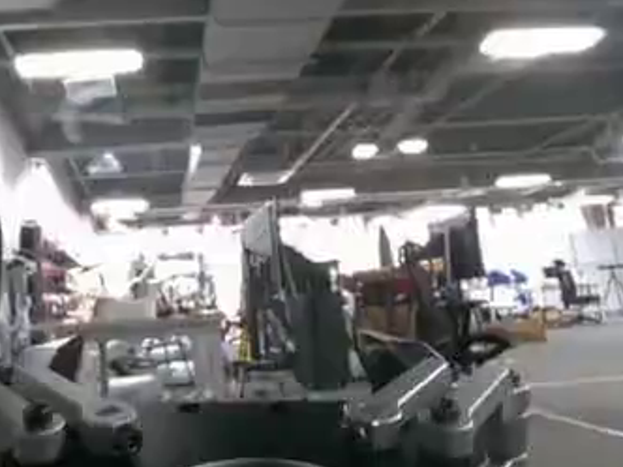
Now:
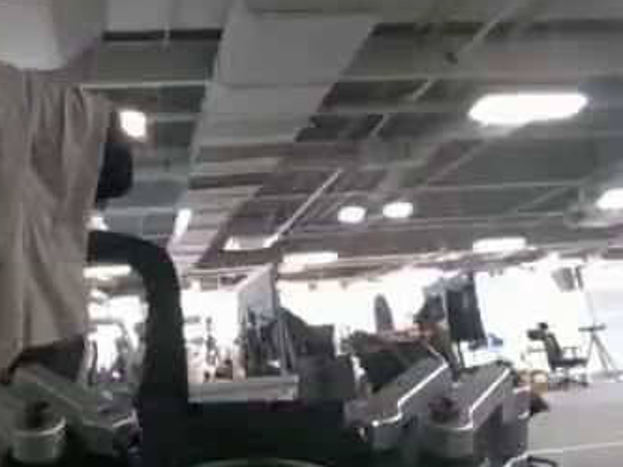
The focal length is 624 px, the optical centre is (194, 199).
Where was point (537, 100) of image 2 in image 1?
[551, 33]
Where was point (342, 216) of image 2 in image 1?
[355, 153]
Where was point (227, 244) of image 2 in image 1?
[241, 180]
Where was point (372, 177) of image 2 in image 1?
[385, 113]
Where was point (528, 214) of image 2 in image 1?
[551, 150]
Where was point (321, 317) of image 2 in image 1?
[333, 253]
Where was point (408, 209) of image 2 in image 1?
[422, 145]
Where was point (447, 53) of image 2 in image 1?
out of view
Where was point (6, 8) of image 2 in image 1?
out of view
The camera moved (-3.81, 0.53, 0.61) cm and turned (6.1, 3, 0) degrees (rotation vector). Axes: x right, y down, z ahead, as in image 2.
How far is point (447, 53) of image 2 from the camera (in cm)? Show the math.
Same point in image 1: out of view, so can't triangulate
Depth ≈ 71.5 cm
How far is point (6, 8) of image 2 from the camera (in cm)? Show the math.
Same point in image 1: out of view, so can't triangulate
Depth ≈ 51.4 cm
